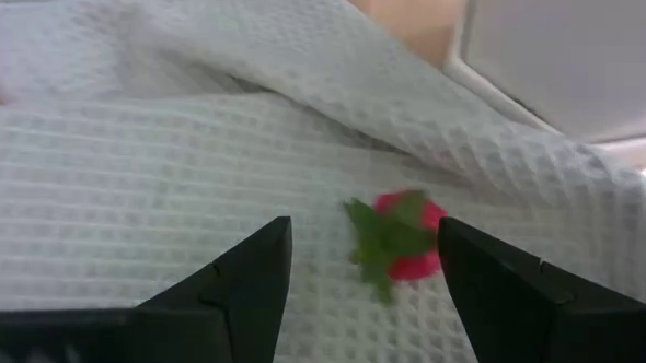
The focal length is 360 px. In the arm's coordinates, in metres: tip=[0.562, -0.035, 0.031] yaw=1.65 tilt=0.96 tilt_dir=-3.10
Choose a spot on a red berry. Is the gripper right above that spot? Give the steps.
Red berry: pixel (406, 244)
Spot straight below the gripper: (365, 260)
Gap right in the image ≈ 0.014 m
Gap up in the image ≈ 0.004 m
Image right, in the arm's axes = (cos(yaw), sin(yaw)) = (cos(1.65), sin(1.65)) = (-0.079, 0.997)
Image up, in the arm's axes = (-sin(yaw), cos(yaw)) = (-0.997, -0.079)
Move = gap right * image right + gap up * image up = 0.014 * (-0.079, 0.997) + 0.004 * (-0.997, -0.079) = (-0.005, 0.014) m
Goal = tip + move = (0.562, -0.035) + (-0.005, 0.014) = (0.557, -0.021) m
Length of the move = sqrt((-0.005)^2 + 0.014^2) = 0.015 m
Lined up (within 0.02 m)? 0.015 < 0.02, so yes
